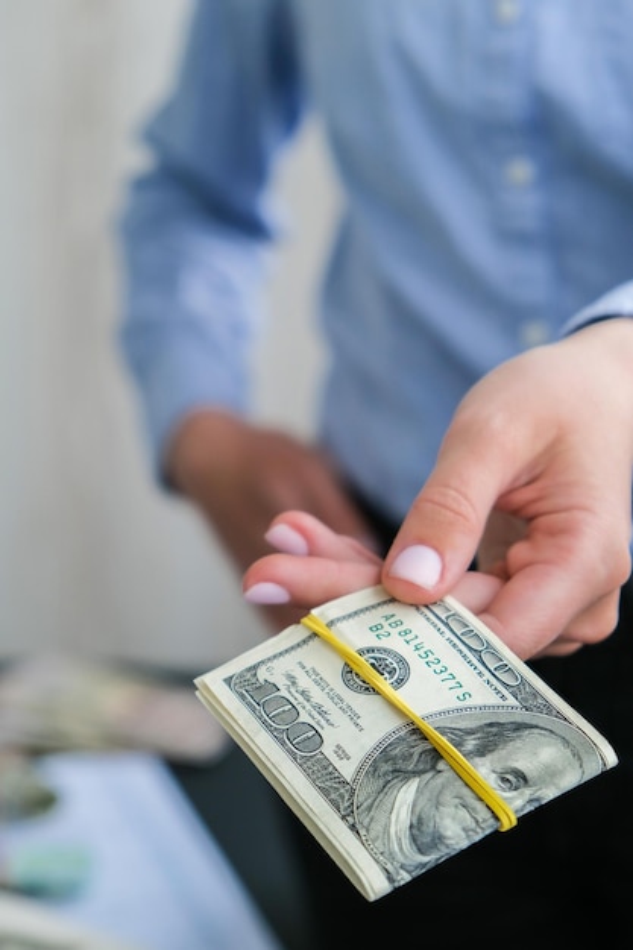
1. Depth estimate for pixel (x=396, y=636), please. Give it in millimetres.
It's roughly 423 millimetres from the lens.
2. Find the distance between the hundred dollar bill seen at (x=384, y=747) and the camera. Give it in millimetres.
It's roughly 401 millimetres from the lens.
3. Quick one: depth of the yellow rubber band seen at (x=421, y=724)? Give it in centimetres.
That's 40.0 centimetres.
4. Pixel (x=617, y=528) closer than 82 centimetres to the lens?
Yes.
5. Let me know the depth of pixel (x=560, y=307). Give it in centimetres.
Roughly 57.8 centimetres.
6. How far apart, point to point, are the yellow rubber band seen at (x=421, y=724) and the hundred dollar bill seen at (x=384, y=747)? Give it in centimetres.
Around 1.0 centimetres, point to point.
